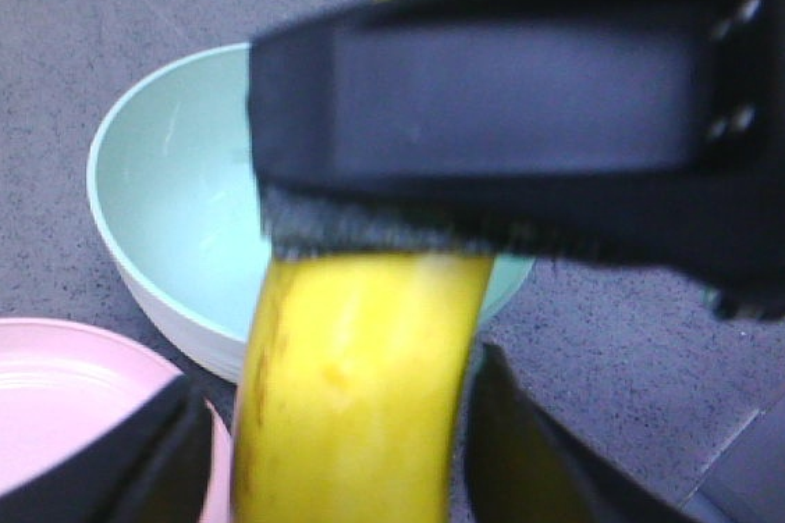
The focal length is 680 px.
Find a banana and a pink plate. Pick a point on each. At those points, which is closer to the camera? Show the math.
Banana: pixel (362, 337), depth ≈ 10.2 cm
Pink plate: pixel (10, 392), depth ≈ 30.4 cm
Depths: 10.2 < 30.4
Answer: banana
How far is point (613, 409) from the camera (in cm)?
35.9
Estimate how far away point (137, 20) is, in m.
0.529
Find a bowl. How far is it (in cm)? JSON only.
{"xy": [170, 184], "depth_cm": 35.1}
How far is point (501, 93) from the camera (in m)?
0.089
